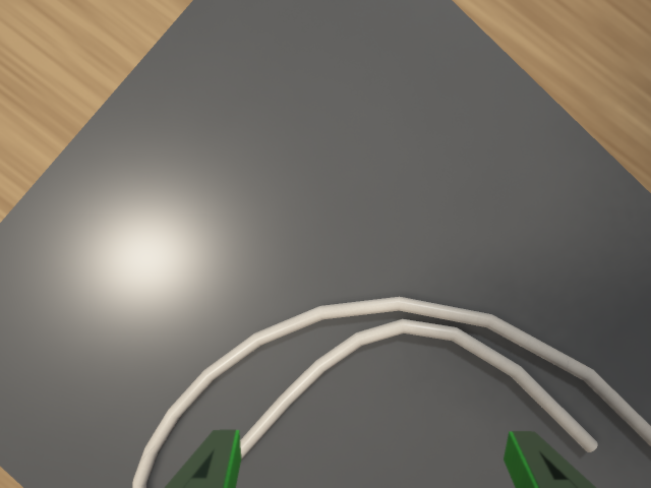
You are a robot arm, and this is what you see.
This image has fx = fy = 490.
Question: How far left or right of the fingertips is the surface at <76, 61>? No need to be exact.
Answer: I'd say 11 centimeters left.

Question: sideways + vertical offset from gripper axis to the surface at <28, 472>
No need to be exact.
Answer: 14 centimeters left and 11 centimeters down.

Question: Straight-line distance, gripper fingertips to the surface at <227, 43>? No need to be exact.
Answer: That's about 17 centimeters.

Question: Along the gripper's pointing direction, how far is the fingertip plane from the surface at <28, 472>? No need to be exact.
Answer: Approx. 9 centimeters.

